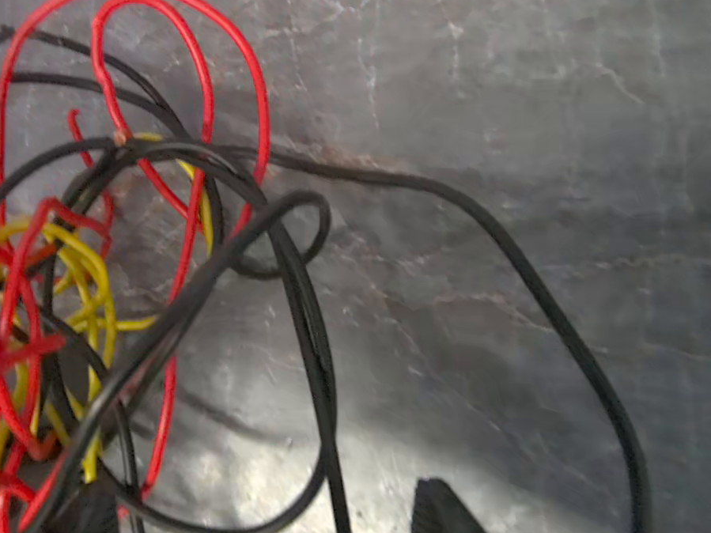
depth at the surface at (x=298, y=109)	153 mm
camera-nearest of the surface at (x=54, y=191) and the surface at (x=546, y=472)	the surface at (x=546, y=472)
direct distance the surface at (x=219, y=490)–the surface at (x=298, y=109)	110 mm
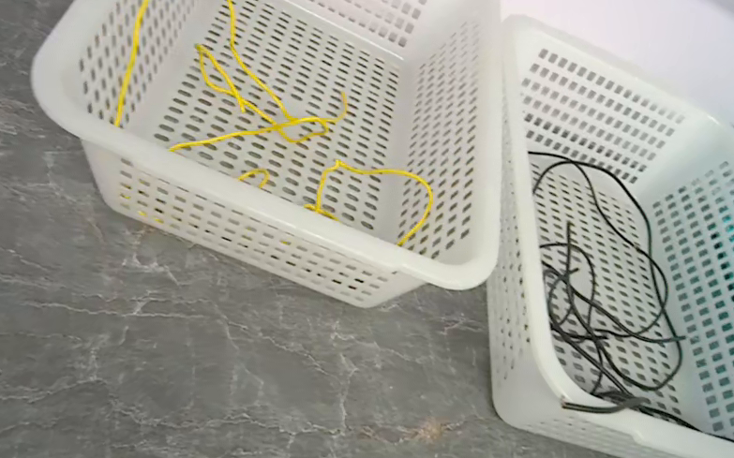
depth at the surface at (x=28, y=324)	346 mm
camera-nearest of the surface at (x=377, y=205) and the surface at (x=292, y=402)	the surface at (x=292, y=402)
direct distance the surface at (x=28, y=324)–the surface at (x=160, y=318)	70 mm
